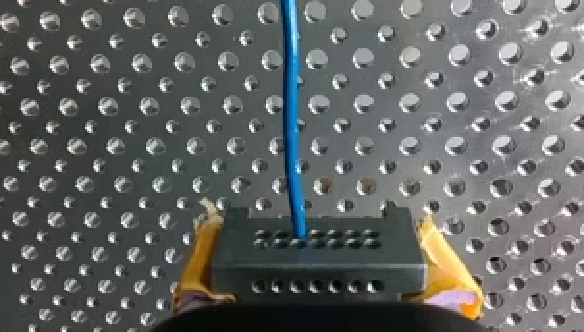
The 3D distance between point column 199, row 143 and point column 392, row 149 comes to 9.1 cm.
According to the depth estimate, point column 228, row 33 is 25.2 cm from the camera.
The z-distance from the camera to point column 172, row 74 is 26.4 cm.
